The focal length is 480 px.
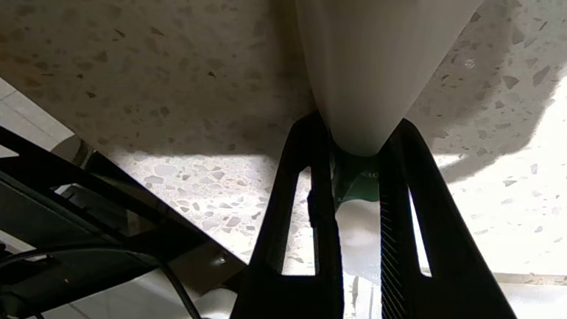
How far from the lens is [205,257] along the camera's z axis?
0.37 metres

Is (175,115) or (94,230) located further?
(94,230)

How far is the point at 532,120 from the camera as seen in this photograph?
0.12 m

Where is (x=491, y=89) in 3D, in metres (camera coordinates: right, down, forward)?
(0.051, -0.017, 0.115)

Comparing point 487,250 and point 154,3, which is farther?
point 487,250

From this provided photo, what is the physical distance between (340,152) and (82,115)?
6.6 centimetres

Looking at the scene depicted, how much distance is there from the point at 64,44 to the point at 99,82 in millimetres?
12

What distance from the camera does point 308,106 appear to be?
0.393 feet

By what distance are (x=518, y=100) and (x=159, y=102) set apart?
0.09 metres

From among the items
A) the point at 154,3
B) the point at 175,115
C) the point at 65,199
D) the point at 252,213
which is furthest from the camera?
the point at 65,199

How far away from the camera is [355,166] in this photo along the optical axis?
118 mm

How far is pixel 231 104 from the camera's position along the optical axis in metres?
0.12

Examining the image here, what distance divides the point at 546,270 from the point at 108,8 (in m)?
0.17

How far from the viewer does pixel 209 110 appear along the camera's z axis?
0.12m

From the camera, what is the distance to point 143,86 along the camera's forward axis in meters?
0.12

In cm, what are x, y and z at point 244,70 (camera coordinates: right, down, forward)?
(-0.9, -2.1, 11.3)

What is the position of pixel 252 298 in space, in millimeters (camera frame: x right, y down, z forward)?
(-5, 24, 83)

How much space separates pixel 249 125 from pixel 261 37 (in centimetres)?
2.8

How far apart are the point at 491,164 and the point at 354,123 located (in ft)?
0.17

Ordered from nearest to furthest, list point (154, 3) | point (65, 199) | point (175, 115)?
point (154, 3) < point (175, 115) < point (65, 199)

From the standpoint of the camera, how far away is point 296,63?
4.37 inches

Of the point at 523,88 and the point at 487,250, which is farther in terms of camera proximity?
the point at 487,250

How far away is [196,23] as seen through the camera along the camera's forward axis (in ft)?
0.34
